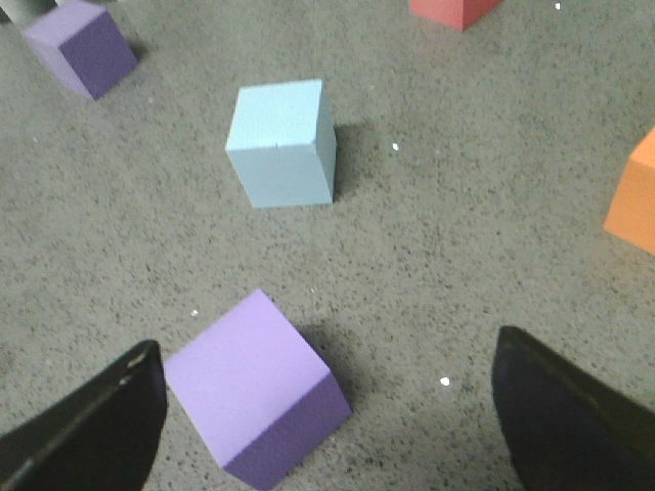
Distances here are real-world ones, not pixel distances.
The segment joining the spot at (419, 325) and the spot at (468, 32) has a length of 0.284 metres.
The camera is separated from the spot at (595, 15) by 0.423 metres.
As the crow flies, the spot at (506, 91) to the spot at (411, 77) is 0.077 metres.
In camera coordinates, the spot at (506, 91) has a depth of 0.391 metres.
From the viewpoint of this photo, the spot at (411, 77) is 0.424 metres away.
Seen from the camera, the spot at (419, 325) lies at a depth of 0.293 metres.
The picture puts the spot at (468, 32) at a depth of 0.444 metres.
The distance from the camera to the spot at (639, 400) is 0.248 metres.
